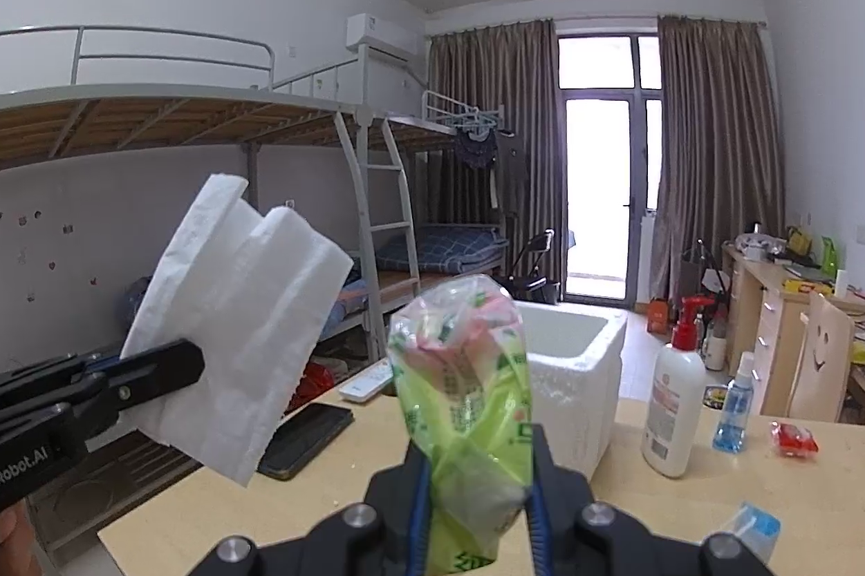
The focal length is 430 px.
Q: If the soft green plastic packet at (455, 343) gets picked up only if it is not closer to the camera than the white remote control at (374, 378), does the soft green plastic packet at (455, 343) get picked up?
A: no
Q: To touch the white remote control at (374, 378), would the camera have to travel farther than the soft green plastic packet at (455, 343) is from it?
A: yes
